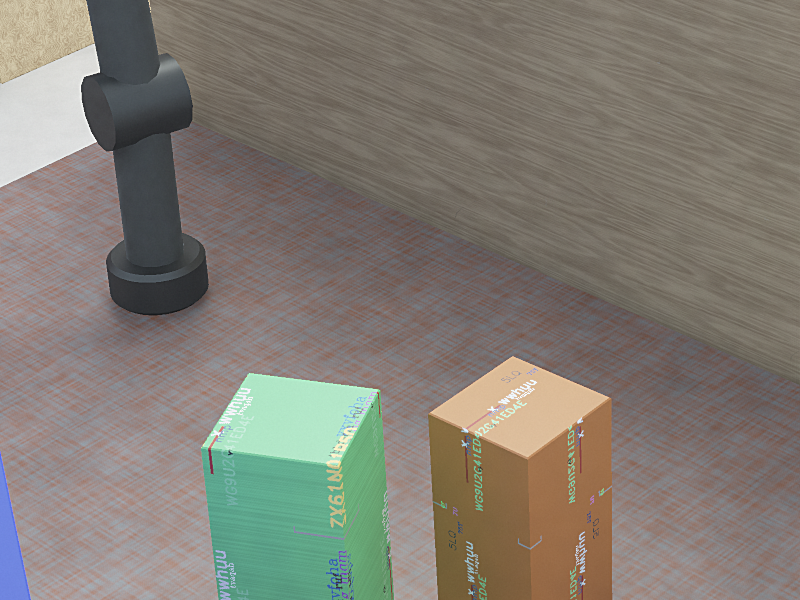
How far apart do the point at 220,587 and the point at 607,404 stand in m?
0.23

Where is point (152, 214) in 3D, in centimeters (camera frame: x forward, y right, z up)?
(171.4, -18.2, 6.3)

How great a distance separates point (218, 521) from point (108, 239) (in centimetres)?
63.9

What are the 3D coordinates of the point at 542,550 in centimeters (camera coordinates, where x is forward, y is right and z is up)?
(126.2, 7.7, -13.6)

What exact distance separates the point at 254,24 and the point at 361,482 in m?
0.74

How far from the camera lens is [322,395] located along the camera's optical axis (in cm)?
125.6

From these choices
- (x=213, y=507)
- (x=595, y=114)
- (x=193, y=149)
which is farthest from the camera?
(x=193, y=149)

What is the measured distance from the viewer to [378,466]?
1.27m

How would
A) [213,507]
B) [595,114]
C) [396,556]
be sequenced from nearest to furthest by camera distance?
[213,507]
[396,556]
[595,114]

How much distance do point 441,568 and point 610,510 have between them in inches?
3.96

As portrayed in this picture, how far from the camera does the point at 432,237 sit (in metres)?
1.82

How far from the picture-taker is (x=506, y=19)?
169.0cm

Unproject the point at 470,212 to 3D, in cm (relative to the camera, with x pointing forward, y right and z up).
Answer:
(180.9, 5.5, 6.8)

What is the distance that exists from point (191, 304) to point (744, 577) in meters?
0.51

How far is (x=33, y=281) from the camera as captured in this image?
1796 millimetres

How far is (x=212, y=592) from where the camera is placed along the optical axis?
4.787 ft

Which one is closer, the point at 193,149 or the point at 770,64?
the point at 770,64

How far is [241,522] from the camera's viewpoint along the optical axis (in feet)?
4.07

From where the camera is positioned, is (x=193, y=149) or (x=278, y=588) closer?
(x=278, y=588)

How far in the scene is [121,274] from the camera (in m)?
1.73

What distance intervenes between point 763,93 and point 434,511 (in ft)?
1.37

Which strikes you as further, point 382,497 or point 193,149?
point 193,149

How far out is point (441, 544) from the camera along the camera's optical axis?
130.4 centimetres
